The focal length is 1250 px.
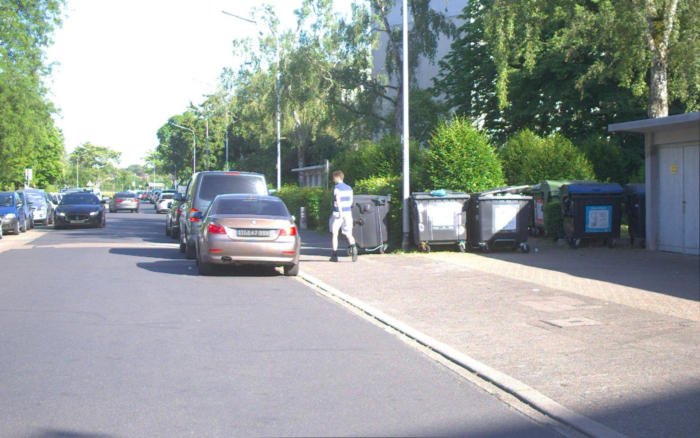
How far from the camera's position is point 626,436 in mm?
8156

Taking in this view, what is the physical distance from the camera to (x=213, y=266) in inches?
878

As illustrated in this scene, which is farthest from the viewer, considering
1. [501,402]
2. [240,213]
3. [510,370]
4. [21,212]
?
[21,212]

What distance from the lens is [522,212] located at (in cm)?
2669

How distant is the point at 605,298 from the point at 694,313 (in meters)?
2.12

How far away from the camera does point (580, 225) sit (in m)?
28.0

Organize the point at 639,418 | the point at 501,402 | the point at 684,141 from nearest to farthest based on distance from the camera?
the point at 639,418
the point at 501,402
the point at 684,141

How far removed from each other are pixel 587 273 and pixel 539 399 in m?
12.1

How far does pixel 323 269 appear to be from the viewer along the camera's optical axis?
2436 cm

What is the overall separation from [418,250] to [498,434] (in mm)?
19508

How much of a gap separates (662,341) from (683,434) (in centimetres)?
444

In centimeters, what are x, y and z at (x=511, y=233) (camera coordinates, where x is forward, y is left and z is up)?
(2668, -350, -39)

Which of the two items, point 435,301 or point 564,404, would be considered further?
point 435,301

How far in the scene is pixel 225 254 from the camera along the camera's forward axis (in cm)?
2167

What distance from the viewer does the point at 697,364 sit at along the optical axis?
10862 millimetres

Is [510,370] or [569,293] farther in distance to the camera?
[569,293]

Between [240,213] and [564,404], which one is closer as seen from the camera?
[564,404]

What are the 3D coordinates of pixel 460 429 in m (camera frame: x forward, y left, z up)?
(8.31, -0.75, -1.42)

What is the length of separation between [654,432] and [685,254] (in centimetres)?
1832

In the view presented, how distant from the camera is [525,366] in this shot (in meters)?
11.2

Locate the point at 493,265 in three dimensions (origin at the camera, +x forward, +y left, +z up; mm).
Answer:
(23817, -2781, -955)

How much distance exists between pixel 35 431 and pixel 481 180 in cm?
2029

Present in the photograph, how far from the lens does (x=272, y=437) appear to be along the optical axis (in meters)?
7.87
